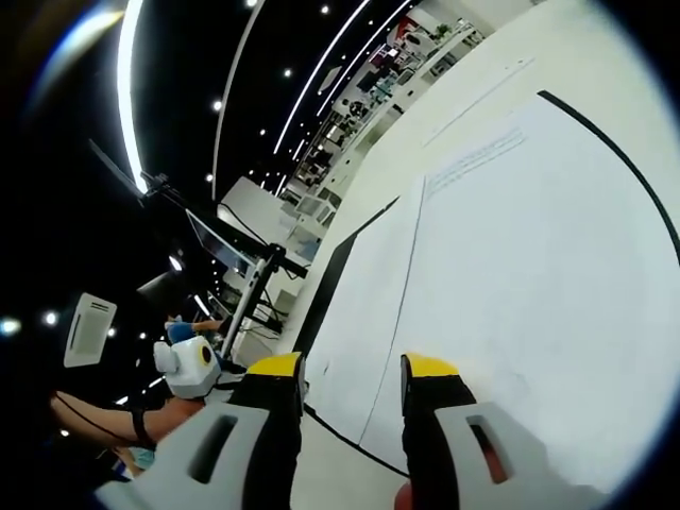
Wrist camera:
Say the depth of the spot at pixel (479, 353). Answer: around 0.1m
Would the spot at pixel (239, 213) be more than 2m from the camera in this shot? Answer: yes
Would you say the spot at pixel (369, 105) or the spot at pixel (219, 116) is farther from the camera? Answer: the spot at pixel (369, 105)
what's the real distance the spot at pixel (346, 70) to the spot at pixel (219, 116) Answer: around 4.1m
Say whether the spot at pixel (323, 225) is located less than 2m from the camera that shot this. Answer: no
